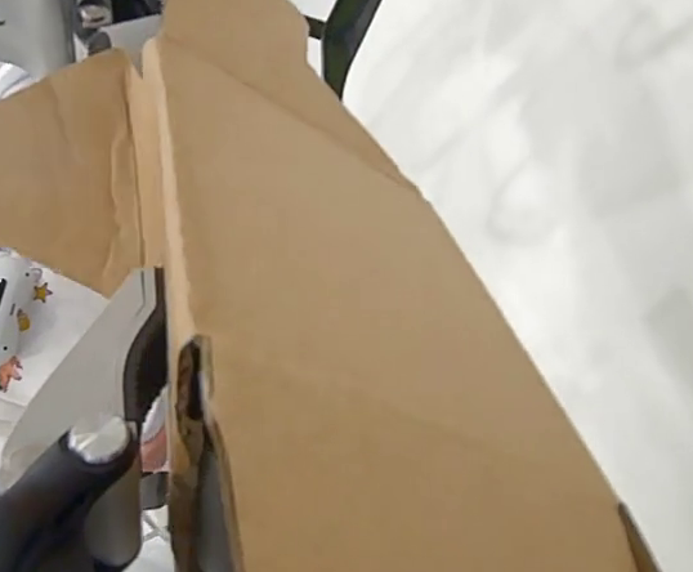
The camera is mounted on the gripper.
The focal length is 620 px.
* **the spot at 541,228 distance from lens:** 297 millimeters
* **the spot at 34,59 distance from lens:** 171 millimeters
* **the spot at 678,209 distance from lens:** 231 millimeters
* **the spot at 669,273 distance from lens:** 230 millimeters
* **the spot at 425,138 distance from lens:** 419 millimeters
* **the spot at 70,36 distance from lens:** 160 millimeters
